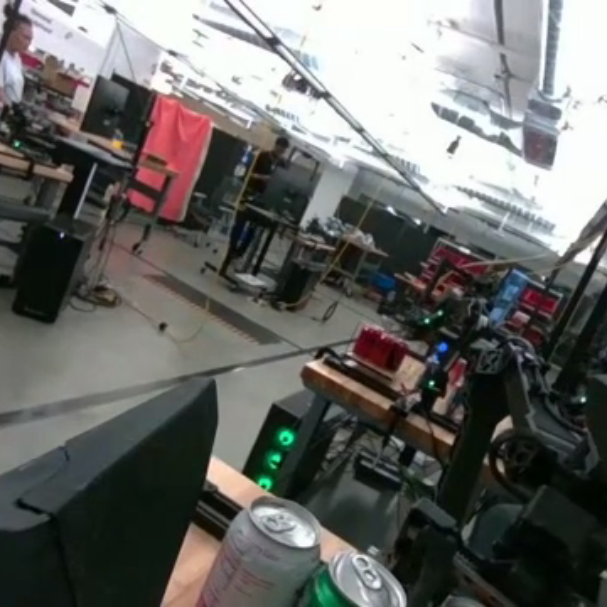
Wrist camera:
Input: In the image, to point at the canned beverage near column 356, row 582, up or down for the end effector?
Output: down
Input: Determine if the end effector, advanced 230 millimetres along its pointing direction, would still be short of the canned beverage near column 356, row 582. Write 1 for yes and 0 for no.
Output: 0
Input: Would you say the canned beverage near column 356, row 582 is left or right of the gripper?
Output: left
